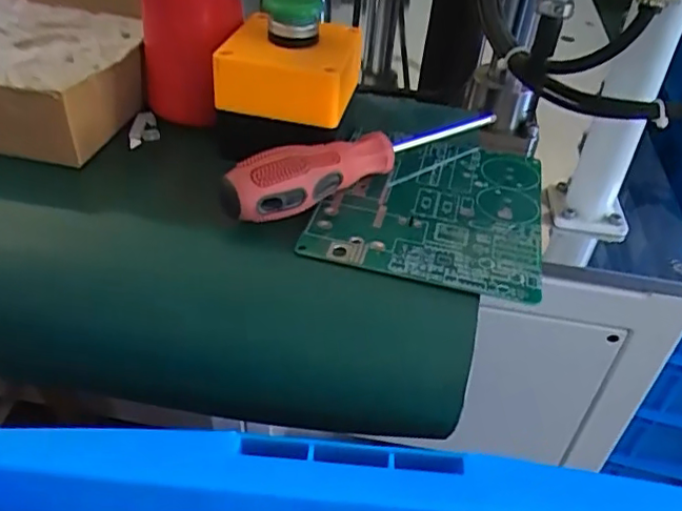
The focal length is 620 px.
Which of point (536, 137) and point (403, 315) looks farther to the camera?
point (536, 137)

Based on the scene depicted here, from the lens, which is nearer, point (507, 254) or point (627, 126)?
point (507, 254)

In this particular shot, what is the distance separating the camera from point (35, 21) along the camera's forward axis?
0.50 m

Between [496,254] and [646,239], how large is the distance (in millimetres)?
269

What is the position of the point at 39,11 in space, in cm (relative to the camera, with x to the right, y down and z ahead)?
(-24.5, -19.9, 51.4)

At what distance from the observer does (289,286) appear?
318 mm

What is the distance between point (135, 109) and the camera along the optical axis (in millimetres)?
415

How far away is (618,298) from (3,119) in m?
0.45

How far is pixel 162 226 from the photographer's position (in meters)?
0.33

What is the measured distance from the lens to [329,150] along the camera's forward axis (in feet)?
1.11

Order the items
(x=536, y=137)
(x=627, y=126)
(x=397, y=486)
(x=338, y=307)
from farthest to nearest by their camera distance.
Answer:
(x=536, y=137)
(x=627, y=126)
(x=338, y=307)
(x=397, y=486)

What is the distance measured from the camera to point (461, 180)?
1.243ft

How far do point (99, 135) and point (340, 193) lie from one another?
0.17 meters

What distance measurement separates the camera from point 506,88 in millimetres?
616

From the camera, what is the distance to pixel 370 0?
5.093 feet

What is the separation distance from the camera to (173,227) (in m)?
0.33

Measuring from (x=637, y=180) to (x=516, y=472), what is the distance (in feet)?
1.22

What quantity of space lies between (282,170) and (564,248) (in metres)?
0.33

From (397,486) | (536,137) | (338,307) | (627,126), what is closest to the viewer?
(397,486)

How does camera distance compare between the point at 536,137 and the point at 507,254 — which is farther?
the point at 536,137

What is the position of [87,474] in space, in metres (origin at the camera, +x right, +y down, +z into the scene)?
(-0.113, 0.098, 0.281)

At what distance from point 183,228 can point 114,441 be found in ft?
0.36

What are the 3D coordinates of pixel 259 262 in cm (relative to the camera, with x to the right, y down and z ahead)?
(-4.1, 0.3, 31.7)
